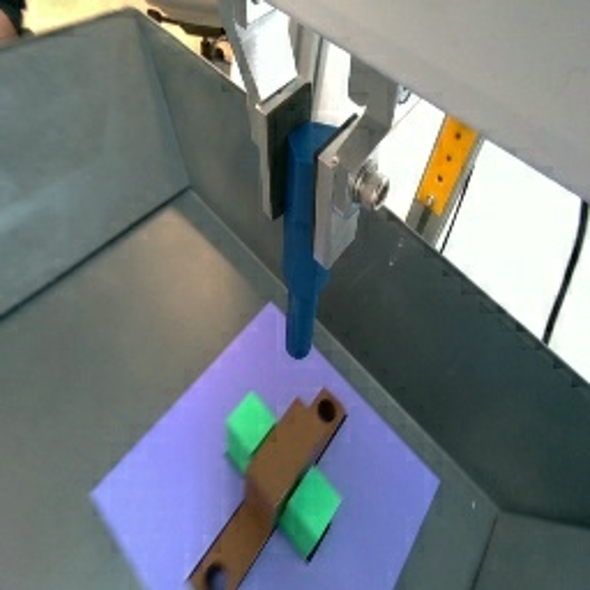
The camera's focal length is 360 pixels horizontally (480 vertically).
1. Depth to the point at (409, 508), please. A rough figure will do. Use a full sentence.
The point at (409, 508) appears at a camera distance of 13 inches.
2. The point at (72, 100) is how far from the camera? A rough figure will do. Use a full sentence.
Looking through the camera, the point at (72, 100) is about 19 inches away.
3. Looking at this photo, what's the depth of the point at (187, 123)? A rough figure will do. Use a full sentence.
The distance from the camera to the point at (187, 123) is 21 inches.
4. What distance is the point at (561, 510) from the camera at? A rough figure will do. Use a full sentence.
Looking through the camera, the point at (561, 510) is about 14 inches away.
5. what's the real distance the point at (72, 100) to the point at (291, 346)
A rough figure will do. Use a full sentence.
The segment joining the point at (72, 100) and the point at (291, 346) has a length of 18 inches.
6. Depth of the point at (323, 508) from the viewer? A rough figure will do. Use a full sentence.
The distance between the lens and the point at (323, 508) is 11 inches.
7. camera to the point at (291, 346) distance pls
A rough figure will do. Tell me briefly.
The camera depth at the point at (291, 346) is 8 inches.
